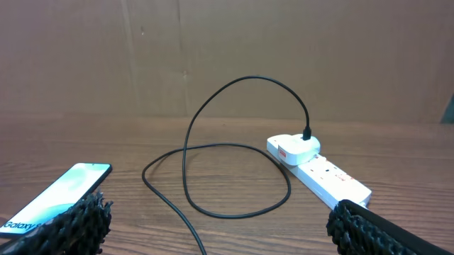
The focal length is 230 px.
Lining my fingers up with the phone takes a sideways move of 24.8 centimetres left.
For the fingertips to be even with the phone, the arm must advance 24.1 centimetres.
